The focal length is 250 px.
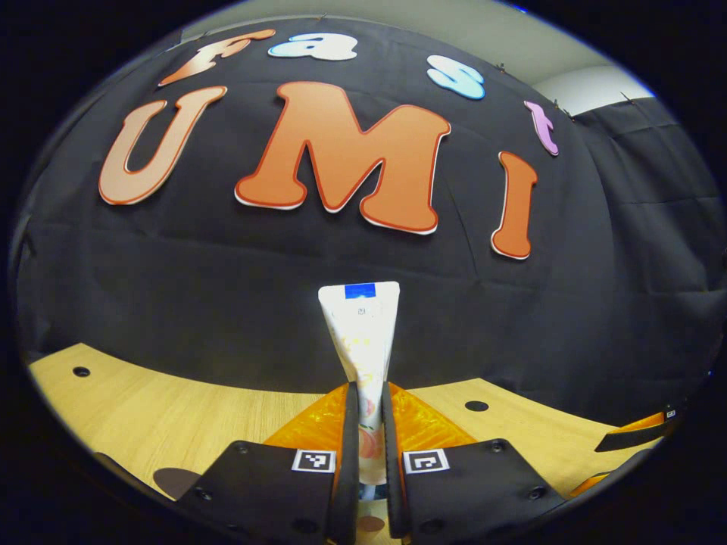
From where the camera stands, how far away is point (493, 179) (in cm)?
44.0

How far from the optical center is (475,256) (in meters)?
0.449

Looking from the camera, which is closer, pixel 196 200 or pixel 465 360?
pixel 196 200

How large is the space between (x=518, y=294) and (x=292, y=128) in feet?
2.041

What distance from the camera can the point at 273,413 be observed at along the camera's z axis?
0.335 metres

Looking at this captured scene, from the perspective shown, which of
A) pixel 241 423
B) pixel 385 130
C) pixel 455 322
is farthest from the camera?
pixel 455 322

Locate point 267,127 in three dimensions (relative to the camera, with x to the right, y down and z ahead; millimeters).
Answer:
(-159, -270, 309)

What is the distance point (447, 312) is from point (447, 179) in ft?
0.962

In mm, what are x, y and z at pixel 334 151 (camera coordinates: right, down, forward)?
(-48, -223, 347)

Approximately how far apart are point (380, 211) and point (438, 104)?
313 mm

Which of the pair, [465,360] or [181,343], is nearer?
[181,343]

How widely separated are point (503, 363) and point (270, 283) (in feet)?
1.986

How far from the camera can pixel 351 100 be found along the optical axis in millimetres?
330

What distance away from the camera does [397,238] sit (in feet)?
1.332

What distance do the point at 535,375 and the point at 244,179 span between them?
979 millimetres

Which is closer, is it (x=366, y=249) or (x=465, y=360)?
(x=366, y=249)

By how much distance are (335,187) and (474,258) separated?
1.003ft

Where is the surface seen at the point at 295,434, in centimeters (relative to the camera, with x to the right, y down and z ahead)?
(-2.9, 7.6, 7.6)

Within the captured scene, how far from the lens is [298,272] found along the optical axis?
1.193ft

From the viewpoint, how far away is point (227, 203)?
315mm

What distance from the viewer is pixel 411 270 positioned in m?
0.424

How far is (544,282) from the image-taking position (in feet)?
1.750

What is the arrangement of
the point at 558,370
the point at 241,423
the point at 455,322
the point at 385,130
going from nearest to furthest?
the point at 241,423 → the point at 385,130 → the point at 455,322 → the point at 558,370
